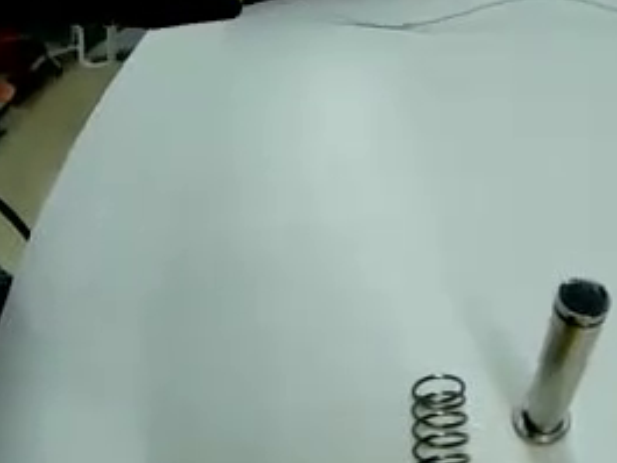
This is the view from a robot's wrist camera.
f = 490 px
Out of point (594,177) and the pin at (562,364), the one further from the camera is point (594,177).
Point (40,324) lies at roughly 20 centimeters from the camera.
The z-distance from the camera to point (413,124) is 25 centimeters.
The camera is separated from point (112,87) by 41 centimeters.
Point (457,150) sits 23 centimeters from the camera.
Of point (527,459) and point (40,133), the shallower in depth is point (527,459).
